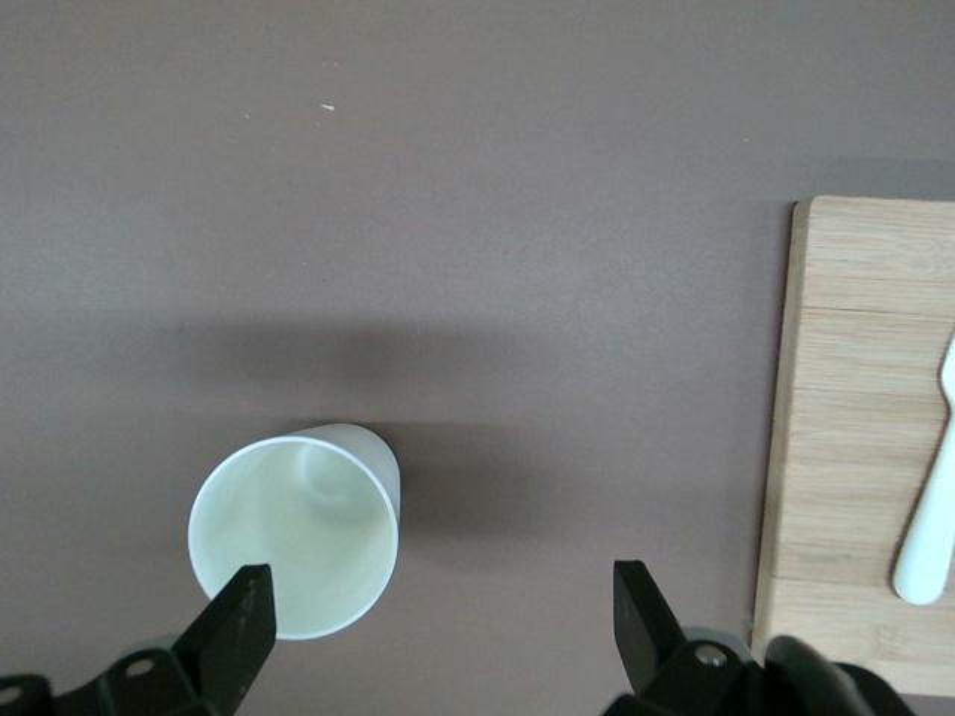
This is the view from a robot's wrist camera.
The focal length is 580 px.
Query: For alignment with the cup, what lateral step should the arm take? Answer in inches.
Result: 2.9 to the left
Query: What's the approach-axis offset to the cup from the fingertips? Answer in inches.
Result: 4.5
